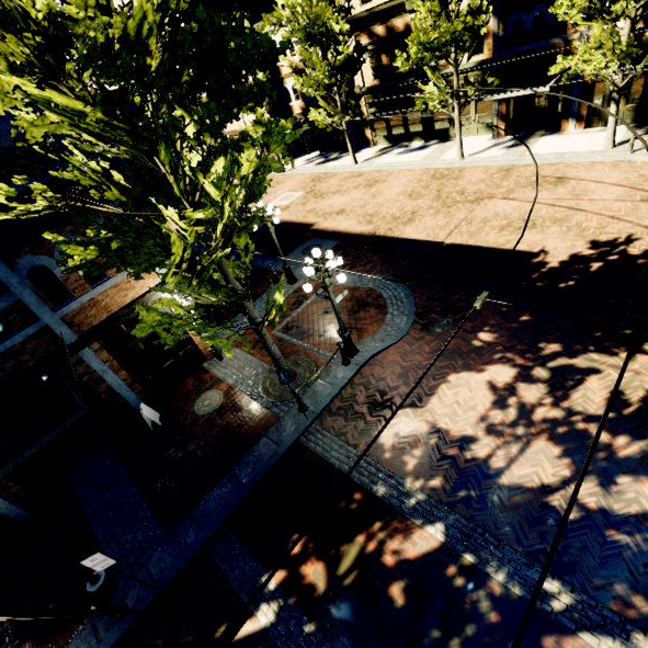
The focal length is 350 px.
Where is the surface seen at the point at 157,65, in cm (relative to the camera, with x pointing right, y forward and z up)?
(-256, 558, 399)

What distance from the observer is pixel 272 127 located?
7434 millimetres

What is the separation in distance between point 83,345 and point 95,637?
21.8 ft

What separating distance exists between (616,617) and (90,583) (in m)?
10.1

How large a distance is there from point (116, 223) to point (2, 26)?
11.8 ft

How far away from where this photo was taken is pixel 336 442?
8815 millimetres

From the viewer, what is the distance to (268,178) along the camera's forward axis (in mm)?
31279

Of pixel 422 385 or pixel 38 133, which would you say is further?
pixel 422 385

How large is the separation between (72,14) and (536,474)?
10.4m

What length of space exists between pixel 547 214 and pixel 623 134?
784 cm

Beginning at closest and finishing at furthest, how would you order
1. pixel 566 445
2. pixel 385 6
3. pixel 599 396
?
pixel 566 445 < pixel 599 396 < pixel 385 6

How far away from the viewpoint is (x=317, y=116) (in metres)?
23.8

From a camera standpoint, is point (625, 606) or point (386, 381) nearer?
point (625, 606)

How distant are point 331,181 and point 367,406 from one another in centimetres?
2008

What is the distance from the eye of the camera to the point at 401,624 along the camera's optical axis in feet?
18.8

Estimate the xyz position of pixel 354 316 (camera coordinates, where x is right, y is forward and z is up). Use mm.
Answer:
(1103, 12444, 262)

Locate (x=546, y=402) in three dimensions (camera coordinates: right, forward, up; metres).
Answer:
(5.13, 7.94, -1.82)

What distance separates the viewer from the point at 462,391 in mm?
8836

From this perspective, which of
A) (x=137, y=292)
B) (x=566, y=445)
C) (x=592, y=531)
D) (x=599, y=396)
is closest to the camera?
(x=592, y=531)

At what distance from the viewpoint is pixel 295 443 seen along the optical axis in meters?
9.15

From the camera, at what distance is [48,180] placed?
28.1ft

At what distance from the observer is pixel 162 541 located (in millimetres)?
8040

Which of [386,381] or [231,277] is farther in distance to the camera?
[386,381]
